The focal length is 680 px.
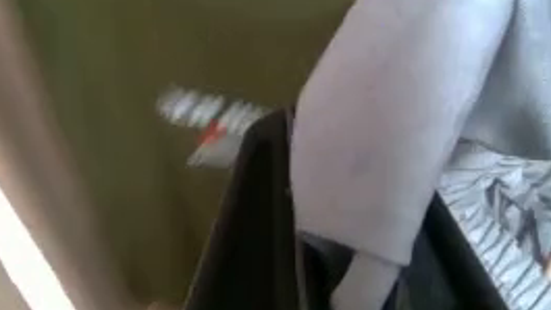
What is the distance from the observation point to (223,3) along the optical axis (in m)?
0.477

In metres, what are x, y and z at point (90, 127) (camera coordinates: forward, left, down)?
(0.645, 0.177, -0.026)

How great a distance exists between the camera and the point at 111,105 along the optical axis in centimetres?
60.9

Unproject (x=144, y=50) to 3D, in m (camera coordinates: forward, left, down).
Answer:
(0.546, 0.106, -0.084)

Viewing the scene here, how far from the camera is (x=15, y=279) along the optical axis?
747mm

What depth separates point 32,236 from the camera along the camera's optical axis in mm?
736

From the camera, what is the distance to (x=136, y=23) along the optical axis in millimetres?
529

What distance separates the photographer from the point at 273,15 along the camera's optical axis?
18.31 inches

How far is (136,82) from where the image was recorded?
0.575 meters

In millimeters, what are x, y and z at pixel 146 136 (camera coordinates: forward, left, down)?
(624, 119, -17)

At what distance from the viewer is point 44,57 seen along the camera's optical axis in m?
0.610

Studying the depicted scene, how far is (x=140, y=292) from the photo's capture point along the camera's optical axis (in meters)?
0.857
